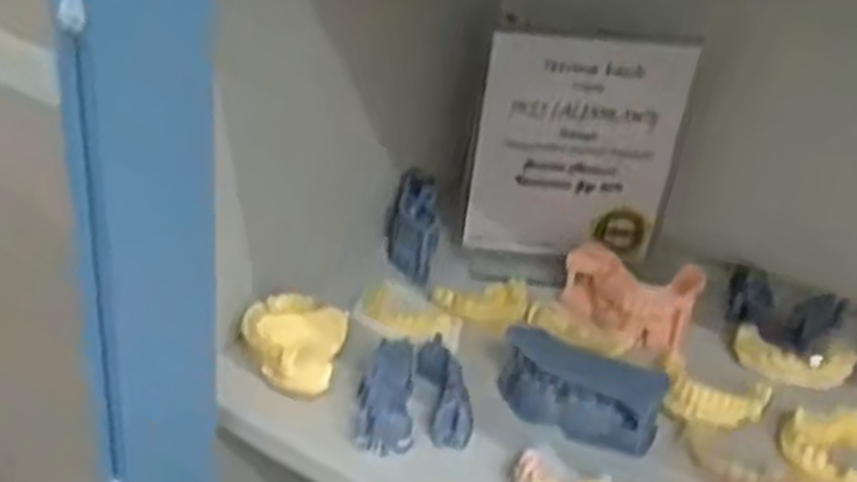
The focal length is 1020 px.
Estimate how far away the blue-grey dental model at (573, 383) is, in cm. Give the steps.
Opposite edges: (503, 365), (656, 420)
True size ≈ 9.5 cm
Apparent size = √((656 - 503)² + (420 - 365)²) = 163 px
Depth = focal length × true size / apparent size = 1020 × 9.5 / 163 = 59.4 cm
